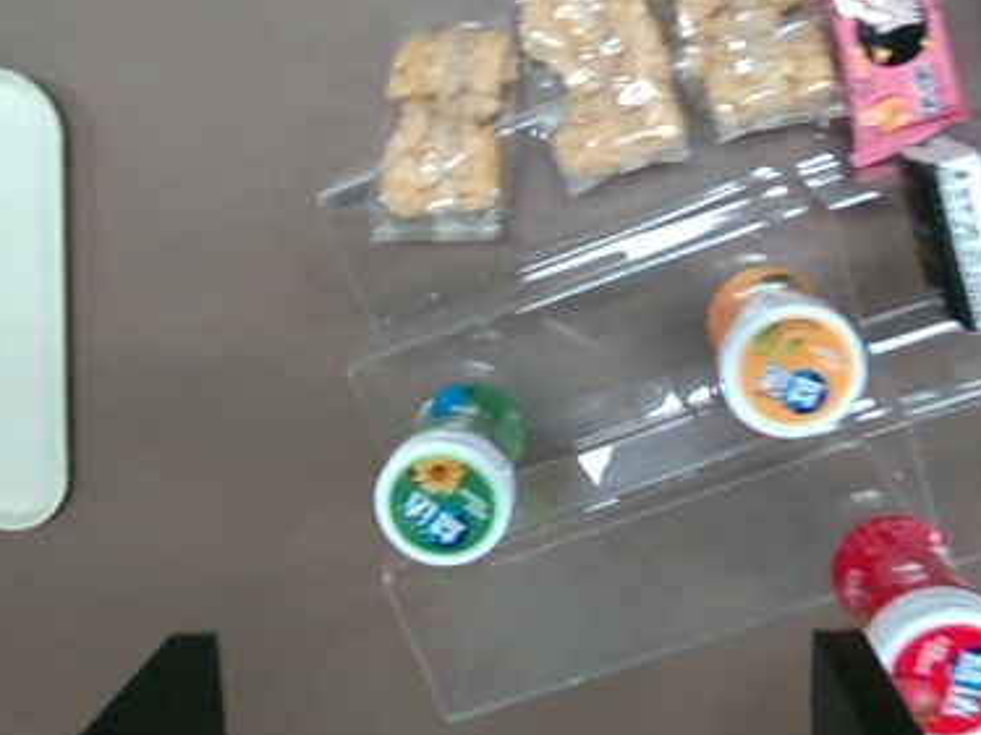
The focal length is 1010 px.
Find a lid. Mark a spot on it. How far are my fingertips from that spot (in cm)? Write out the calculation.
Where the fingertips would meet: pixel (526, 641), depth ≈ 15.5 cm
Lid: pixel (448, 482), depth ≈ 40.6 cm
Ahead = object depth − fingertip depth = 40.6 − 15.5 = 25.1 cm
Right of the fingertips ≈ -4.7 cm
Down from the fingertips ≈ 2.2 cm
Straight-line distance = √(ahead² + right² + down²) = √(25.1² + (-4.7)² + 2.2²) = 25.6 cm
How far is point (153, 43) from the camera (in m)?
0.54
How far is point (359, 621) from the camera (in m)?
0.61
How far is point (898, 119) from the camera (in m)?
0.47
